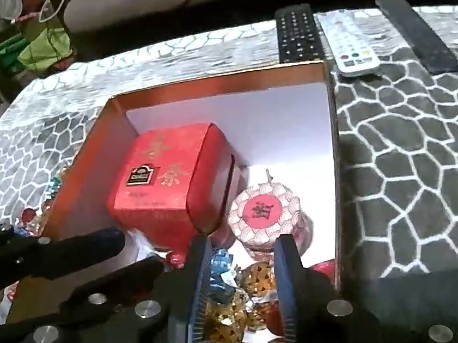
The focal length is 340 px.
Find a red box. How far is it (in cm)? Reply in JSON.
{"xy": [172, 184], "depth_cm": 20.4}
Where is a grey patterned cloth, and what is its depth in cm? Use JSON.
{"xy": [435, 194], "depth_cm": 21.1}
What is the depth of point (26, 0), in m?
1.32
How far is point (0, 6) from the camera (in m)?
1.34
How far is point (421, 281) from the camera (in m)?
0.18
